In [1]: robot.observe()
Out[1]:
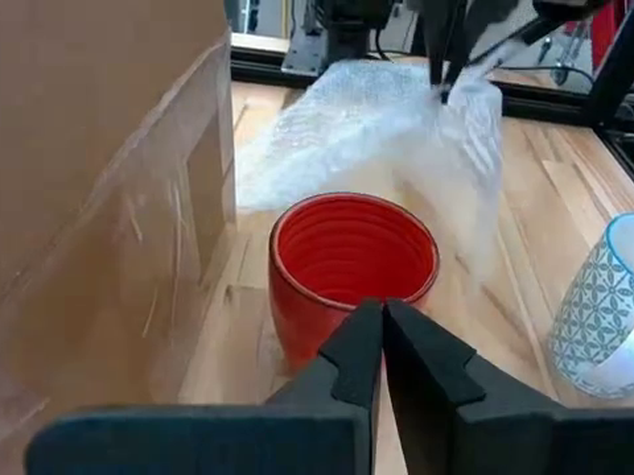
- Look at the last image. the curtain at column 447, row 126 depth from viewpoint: 33.5 centimetres.
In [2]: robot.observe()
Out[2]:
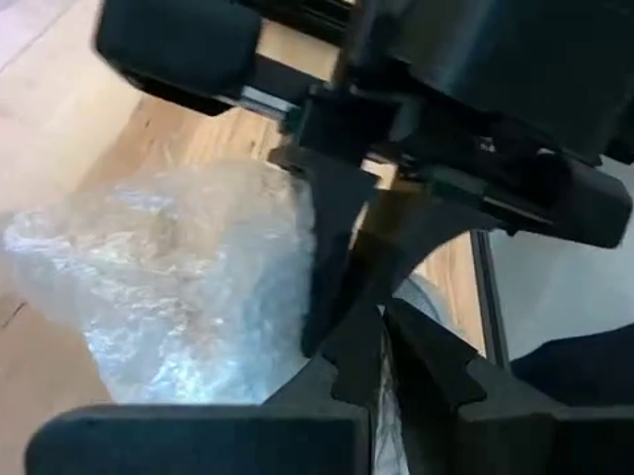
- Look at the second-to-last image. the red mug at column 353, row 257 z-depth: 26.6 centimetres.
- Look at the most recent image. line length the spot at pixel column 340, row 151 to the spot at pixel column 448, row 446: 10.1 centimetres.
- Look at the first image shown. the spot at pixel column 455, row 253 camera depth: 37.6 centimetres.
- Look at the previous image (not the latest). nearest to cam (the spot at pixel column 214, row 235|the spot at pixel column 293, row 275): The spot at pixel column 293, row 275.
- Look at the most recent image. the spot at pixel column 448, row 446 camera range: 6.0 centimetres.
